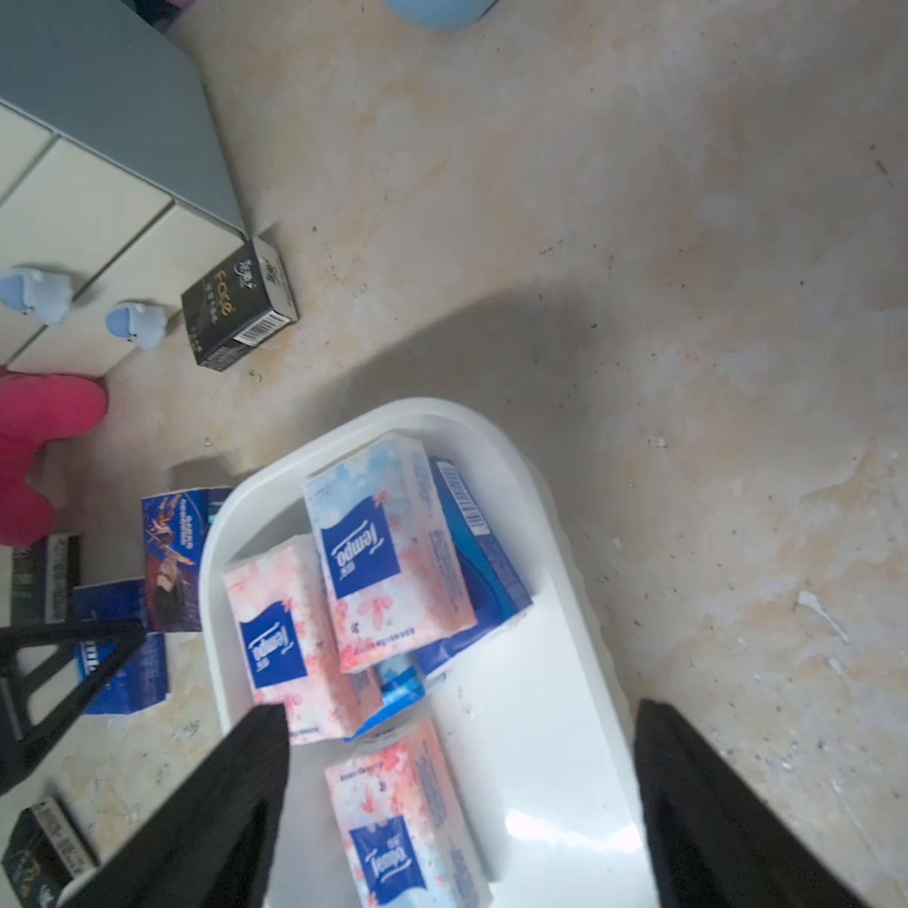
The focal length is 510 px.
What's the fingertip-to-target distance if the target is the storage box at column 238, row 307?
25.1 centimeters

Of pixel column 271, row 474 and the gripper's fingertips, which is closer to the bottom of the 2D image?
the gripper's fingertips

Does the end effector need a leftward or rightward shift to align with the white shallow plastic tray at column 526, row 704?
right

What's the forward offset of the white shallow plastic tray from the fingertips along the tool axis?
9.2 centimeters

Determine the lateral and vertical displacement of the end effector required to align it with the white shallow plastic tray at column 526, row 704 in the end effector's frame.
3.7 centimeters right / 10.9 centimeters down

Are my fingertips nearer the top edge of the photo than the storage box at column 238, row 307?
no

